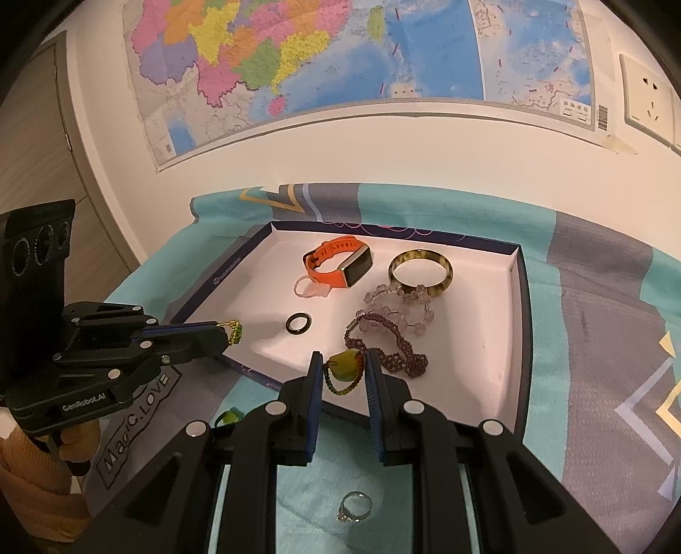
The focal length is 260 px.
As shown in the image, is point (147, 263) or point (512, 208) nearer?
point (512, 208)

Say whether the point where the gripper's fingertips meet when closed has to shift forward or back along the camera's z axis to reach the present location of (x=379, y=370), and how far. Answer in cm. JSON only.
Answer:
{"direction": "back", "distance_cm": 2.6}

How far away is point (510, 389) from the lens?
0.465 feet

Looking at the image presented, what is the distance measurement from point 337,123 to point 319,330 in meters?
0.26

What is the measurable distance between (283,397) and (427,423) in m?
0.05

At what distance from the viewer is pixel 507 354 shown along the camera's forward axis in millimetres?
165

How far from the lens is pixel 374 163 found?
308 millimetres

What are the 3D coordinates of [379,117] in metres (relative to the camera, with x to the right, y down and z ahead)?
(0.044, -0.213, 0.259)

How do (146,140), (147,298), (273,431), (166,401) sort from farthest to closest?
(146,140) → (147,298) → (166,401) → (273,431)

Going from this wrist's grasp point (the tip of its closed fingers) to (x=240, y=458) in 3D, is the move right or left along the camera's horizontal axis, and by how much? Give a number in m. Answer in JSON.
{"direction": "left", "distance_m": 0.028}

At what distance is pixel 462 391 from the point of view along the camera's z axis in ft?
0.51

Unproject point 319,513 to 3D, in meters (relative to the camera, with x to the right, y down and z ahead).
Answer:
(-0.014, 0.131, 0.115)

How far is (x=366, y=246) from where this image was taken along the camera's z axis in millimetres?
250

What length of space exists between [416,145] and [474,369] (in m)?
0.25

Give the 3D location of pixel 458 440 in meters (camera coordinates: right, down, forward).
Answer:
(0.036, 0.046, 0.067)

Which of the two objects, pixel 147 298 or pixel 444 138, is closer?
pixel 444 138

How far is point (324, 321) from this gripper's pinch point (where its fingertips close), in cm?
9.8

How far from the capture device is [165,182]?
571 mm

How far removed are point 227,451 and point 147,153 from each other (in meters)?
0.84

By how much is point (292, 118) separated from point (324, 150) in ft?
0.23

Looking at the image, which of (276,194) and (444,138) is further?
(276,194)

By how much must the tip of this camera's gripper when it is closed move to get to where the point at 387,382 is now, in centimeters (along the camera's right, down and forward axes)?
(1.6, -0.2, -3.3)

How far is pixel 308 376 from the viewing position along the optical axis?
9.9cm

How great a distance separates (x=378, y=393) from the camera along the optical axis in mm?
89

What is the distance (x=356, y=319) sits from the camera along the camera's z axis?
20.9 cm

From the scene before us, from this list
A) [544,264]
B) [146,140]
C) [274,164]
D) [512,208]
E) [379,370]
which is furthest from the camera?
[146,140]

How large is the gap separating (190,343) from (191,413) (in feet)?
0.32
